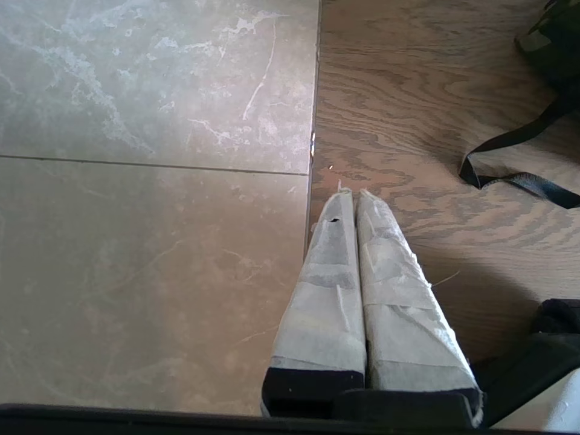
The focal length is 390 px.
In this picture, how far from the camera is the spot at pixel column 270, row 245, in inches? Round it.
23 inches.
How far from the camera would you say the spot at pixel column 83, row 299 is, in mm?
624 millimeters.
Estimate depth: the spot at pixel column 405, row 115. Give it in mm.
562 millimeters.
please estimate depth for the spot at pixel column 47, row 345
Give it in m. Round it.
0.64 meters.
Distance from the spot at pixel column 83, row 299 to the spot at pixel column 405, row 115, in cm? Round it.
57 centimeters.
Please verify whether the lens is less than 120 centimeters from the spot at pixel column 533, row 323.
Yes.
